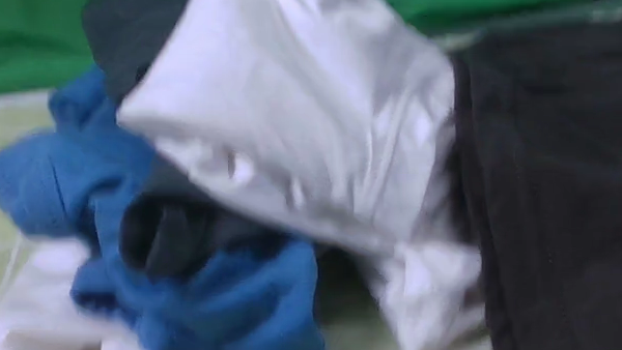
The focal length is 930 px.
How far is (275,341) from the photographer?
0.338 m

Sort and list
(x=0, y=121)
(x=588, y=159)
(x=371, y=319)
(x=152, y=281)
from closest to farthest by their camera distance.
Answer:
(x=152, y=281)
(x=371, y=319)
(x=588, y=159)
(x=0, y=121)

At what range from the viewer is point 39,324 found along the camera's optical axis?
34.5 cm

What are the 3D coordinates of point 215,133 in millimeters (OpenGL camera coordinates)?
(-36, 16, -351)

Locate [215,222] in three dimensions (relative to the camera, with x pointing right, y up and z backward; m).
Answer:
(-0.035, -0.017, -0.344)

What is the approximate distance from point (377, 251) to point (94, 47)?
0.177 m

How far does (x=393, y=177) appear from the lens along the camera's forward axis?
366 millimetres

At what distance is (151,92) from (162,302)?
83 millimetres

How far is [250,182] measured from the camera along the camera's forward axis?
0.351m

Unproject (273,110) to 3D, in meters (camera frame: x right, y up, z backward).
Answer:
(-0.015, 0.025, -0.359)

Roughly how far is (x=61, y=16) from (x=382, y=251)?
0.375 m

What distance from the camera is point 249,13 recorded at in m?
0.382

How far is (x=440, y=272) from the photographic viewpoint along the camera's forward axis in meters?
0.360

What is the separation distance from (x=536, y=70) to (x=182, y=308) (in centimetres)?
28.2

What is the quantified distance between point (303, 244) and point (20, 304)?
112mm

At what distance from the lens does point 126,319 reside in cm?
34.4

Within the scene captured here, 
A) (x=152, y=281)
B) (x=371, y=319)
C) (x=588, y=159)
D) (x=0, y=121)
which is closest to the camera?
(x=152, y=281)

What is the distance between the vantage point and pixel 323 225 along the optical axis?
36.3 cm

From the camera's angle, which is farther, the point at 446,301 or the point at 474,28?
the point at 474,28

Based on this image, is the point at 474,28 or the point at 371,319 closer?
the point at 371,319

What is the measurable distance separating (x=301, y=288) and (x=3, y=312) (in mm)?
116

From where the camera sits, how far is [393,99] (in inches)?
15.35

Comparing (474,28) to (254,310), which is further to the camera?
(474,28)
